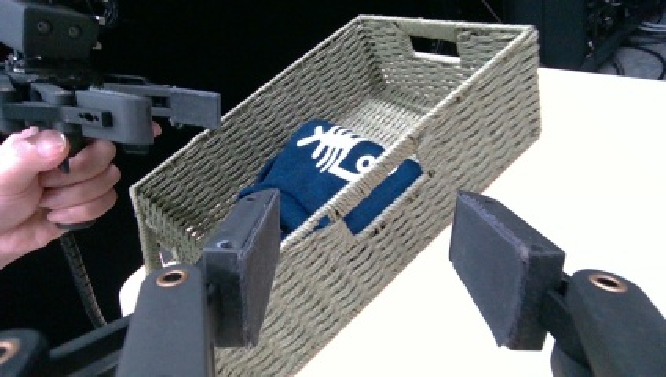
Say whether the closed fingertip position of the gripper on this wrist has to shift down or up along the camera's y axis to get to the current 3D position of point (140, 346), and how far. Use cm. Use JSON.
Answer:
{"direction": "down", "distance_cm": 1.7}

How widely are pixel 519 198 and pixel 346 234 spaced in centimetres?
17.9

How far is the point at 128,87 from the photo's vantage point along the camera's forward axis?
240mm

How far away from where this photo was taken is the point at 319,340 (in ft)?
0.97

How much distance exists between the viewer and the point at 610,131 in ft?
1.09

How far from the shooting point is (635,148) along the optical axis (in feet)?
1.01

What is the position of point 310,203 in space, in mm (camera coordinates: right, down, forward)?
(-23, 16, 353)

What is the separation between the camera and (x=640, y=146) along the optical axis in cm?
30.7

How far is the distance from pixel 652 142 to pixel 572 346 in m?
0.35

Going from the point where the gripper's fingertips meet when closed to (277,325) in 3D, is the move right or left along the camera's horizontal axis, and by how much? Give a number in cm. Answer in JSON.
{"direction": "left", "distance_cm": 5.1}

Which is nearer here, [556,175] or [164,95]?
[164,95]

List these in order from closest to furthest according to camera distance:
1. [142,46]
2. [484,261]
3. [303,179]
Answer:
[484,261]
[303,179]
[142,46]

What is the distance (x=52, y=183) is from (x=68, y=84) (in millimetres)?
67

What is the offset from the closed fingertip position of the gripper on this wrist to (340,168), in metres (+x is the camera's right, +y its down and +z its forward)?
(-0.001, -0.027, 0.255)

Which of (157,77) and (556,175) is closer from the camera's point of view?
(556,175)

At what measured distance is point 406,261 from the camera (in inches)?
12.56

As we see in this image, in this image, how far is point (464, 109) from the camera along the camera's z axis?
0.28 m

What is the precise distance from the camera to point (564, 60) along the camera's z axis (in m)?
1.15

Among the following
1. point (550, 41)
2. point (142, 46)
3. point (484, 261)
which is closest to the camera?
point (484, 261)

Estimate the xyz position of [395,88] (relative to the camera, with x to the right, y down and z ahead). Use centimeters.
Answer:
(9.7, -15.4, 52.9)

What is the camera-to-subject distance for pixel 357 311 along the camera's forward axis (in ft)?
1.01

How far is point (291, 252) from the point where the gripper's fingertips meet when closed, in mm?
141

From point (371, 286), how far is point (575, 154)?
23.6 centimetres

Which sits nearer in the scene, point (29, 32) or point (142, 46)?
point (29, 32)

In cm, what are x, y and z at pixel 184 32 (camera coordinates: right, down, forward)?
(-36.8, -38.8, 84.4)

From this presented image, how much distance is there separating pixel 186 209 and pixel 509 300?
0.44 metres

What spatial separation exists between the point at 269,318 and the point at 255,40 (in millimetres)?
868
